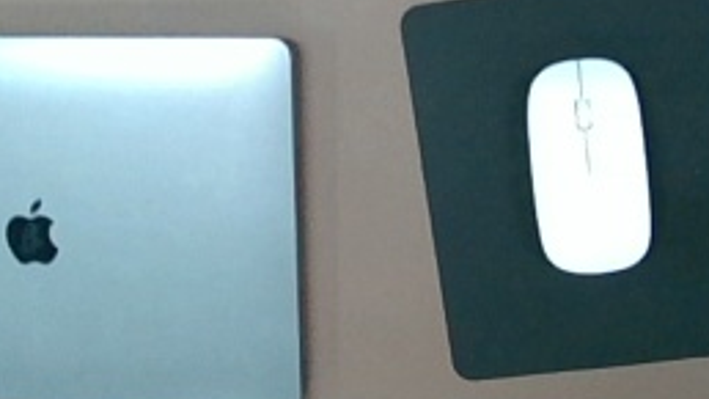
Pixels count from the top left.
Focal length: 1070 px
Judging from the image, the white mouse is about 109 millimetres long.
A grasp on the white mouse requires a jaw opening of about 57 millimetres.
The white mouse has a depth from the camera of 538 millimetres.
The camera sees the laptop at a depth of 591 millimetres.
